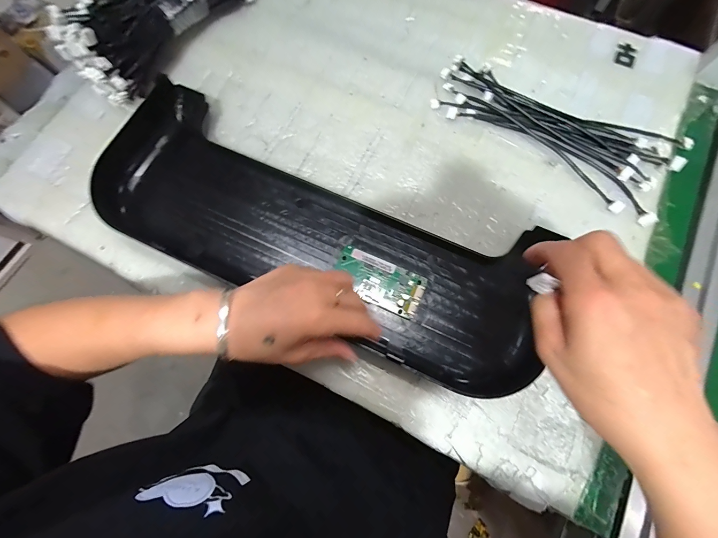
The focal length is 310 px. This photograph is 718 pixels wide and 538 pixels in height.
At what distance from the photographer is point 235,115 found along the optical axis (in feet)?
1.29

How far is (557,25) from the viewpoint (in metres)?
0.43

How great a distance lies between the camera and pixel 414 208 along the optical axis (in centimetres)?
36.2

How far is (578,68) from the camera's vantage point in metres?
0.42

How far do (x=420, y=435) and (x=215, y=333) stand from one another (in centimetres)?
21.1

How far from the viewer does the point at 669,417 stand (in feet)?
0.51

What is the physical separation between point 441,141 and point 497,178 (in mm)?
81

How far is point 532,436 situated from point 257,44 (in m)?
0.58

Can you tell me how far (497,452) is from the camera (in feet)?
0.96

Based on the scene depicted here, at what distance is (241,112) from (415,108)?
8.73 inches

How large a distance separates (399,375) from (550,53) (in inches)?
18.43

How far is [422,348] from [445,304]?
51 mm

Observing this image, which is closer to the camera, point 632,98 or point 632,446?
point 632,446

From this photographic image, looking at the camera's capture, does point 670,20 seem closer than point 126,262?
No

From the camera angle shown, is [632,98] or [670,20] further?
[670,20]

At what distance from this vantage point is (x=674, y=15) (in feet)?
2.98

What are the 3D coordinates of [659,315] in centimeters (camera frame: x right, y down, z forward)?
(16.2, 2.5, 16.9)

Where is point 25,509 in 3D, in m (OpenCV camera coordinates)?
(-0.189, 0.136, 0.177)

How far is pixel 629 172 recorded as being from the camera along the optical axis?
35.8cm

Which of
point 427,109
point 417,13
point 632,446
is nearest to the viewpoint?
point 632,446

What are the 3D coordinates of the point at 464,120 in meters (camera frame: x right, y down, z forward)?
(0.130, -0.184, 0.387)

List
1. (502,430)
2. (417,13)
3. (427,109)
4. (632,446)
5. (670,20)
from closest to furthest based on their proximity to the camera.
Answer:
(632,446) < (502,430) < (427,109) < (417,13) < (670,20)

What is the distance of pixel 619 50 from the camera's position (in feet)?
1.39
